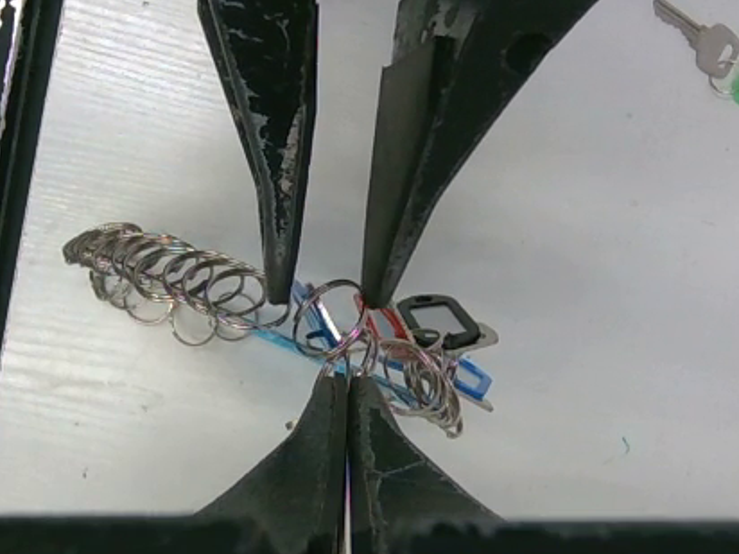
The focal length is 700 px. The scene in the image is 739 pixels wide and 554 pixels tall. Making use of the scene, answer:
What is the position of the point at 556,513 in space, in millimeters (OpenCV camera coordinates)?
(96, 121, 354)

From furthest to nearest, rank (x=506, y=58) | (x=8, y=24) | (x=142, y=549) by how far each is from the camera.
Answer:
(x=8, y=24) → (x=506, y=58) → (x=142, y=549)

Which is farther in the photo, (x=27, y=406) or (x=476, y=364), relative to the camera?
(x=476, y=364)

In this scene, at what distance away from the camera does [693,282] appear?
36.2 centimetres

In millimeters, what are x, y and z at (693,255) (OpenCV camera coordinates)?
(166, -11, 361)

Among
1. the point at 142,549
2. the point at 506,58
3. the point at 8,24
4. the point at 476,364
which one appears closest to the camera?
the point at 142,549

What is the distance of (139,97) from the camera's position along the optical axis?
307 millimetres

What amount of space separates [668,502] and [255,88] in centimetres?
33.7

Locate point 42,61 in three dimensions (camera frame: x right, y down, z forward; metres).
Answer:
(-0.139, -0.091, 0.299)

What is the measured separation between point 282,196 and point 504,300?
8.54 inches

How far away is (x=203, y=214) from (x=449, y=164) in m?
0.194

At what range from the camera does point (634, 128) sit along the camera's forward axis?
1.153 ft

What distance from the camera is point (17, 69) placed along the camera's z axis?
0.971 ft

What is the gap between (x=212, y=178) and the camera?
1.030ft

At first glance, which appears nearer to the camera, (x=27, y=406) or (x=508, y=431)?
(x=27, y=406)

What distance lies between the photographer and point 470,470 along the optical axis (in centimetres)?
34.4

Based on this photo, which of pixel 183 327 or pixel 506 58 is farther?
pixel 183 327

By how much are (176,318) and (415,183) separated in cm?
19.7

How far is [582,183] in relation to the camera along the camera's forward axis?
348 mm

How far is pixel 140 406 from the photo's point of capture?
312 millimetres

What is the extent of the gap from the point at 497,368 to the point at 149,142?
0.636 ft

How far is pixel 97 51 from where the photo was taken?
0.994ft

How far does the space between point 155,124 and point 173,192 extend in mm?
30
